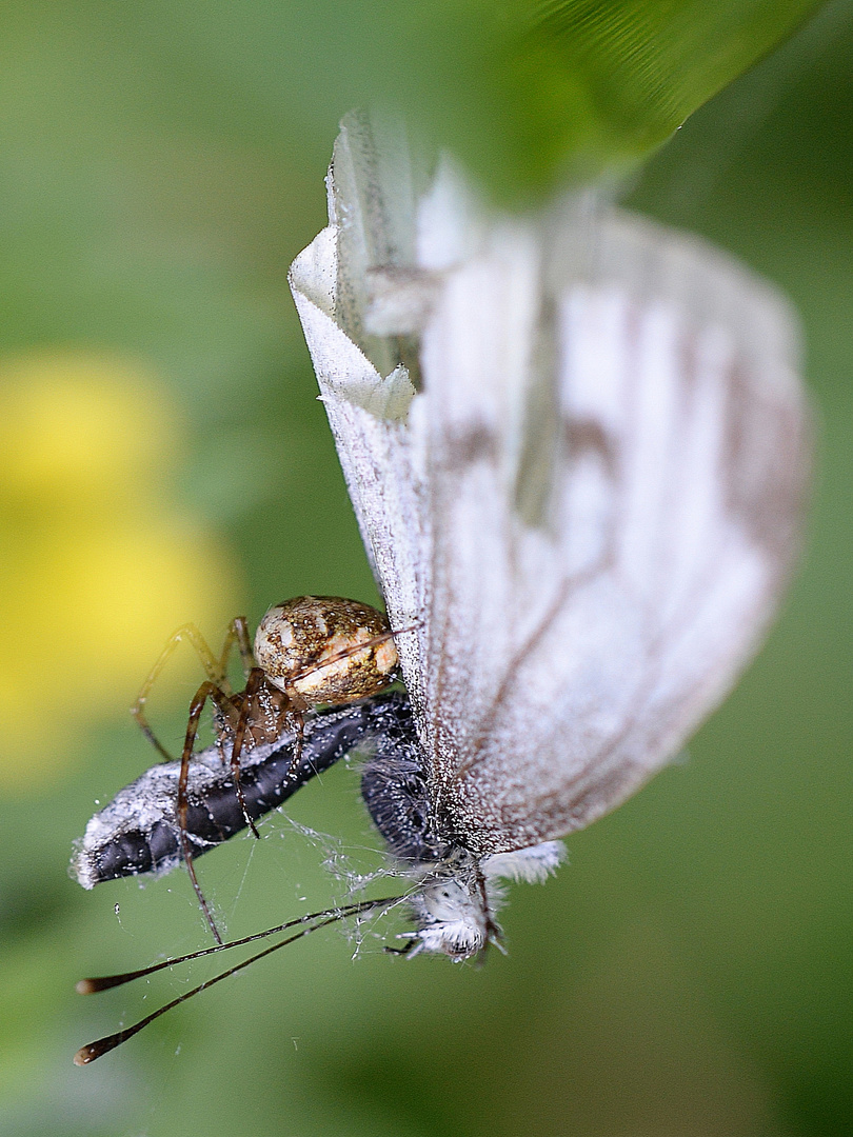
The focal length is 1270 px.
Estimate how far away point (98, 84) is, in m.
0.055
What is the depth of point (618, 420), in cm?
3.3
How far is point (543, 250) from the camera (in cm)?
3.3
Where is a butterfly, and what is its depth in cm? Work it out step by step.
Pixel: (535, 510)
Opposite edges: (494, 939), (569, 196)
Apparent size = sqrt((569 - 494)^2 + (939 - 196)^2) = 747 px
Physical size: about 2.2 cm
Depth = focal length * physical size / apparent size = 1270 * 2.2 / 747 = 3.7 cm
